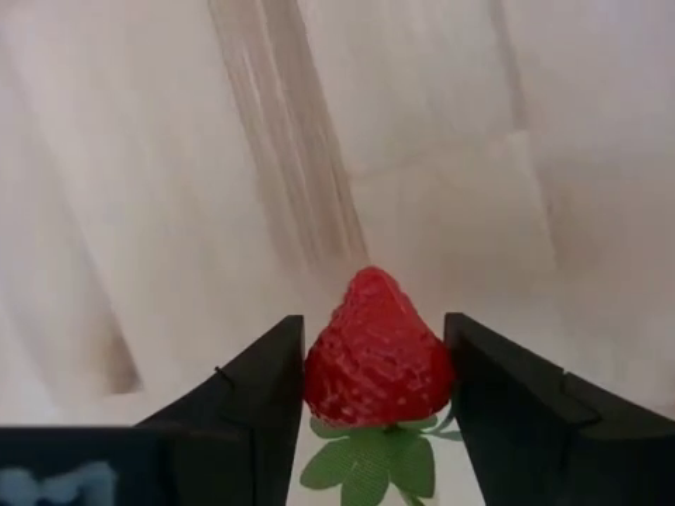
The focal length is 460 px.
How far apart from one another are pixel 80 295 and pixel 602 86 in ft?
0.553

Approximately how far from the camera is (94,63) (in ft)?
0.437

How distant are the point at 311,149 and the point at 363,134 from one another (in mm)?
15

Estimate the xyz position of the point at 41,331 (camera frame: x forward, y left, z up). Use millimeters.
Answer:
(167, 111, -29)

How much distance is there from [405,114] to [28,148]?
4.85 inches

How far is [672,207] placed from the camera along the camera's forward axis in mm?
106

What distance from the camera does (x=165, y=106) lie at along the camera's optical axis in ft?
0.431

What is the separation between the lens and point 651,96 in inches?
4.02

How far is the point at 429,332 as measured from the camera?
97mm

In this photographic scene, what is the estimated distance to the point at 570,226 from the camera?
11.3 centimetres

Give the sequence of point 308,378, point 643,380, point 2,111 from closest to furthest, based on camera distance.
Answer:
point 308,378 → point 643,380 → point 2,111

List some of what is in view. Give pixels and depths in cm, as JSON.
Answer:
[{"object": "red strawberry", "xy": [377, 353], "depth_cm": 9.0}]

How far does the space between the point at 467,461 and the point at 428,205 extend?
79mm

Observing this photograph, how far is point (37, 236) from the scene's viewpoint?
156 millimetres

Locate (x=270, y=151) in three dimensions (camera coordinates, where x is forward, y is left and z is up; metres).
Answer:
(0.127, 0.019, 0.028)

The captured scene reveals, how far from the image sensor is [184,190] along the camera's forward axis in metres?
0.137

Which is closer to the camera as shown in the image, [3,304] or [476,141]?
[476,141]
